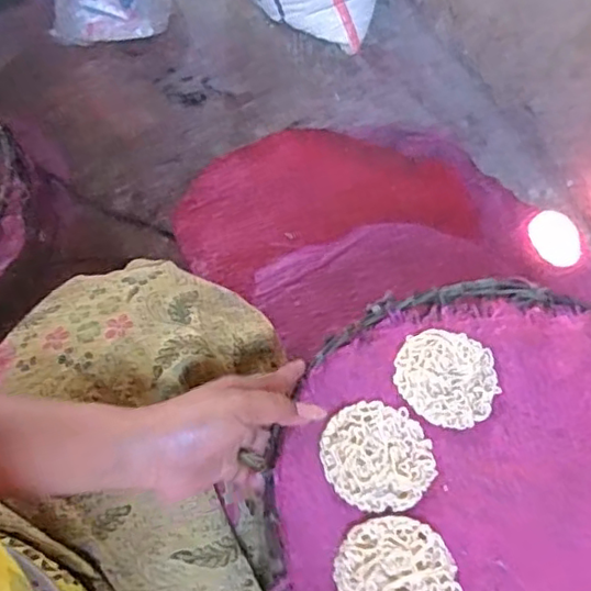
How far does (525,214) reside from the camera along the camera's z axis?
34.29 inches

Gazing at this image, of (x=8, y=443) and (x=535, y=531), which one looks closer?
(x=8, y=443)

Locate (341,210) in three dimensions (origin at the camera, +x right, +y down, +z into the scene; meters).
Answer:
(0.057, -0.106, 0.853)

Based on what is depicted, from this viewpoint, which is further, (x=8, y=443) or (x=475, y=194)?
(x=475, y=194)

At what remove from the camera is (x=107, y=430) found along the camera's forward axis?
0.393m

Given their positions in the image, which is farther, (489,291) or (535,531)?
(489,291)

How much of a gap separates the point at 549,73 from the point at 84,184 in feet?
1.994

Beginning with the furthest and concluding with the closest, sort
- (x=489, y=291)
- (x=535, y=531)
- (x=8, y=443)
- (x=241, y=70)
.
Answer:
(x=241, y=70) → (x=489, y=291) → (x=535, y=531) → (x=8, y=443)

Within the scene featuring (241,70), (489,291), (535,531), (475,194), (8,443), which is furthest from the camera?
(241,70)

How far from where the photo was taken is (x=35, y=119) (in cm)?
91.3

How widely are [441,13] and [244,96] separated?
0.329 m

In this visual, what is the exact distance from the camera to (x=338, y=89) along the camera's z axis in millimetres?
990

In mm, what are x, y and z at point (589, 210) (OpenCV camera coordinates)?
(364, -106, 850)

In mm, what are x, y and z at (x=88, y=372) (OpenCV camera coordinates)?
(-149, 56, 491)

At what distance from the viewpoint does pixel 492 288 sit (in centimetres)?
55.5

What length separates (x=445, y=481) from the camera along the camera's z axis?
1.539 feet

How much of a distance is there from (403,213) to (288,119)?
23.0cm

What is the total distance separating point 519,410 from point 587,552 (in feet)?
0.338

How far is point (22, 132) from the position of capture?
2.929 ft

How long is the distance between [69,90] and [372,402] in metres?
0.696

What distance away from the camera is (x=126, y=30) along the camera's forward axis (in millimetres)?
1017

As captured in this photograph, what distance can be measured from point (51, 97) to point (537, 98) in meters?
0.654

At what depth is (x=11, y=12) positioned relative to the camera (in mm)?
1016
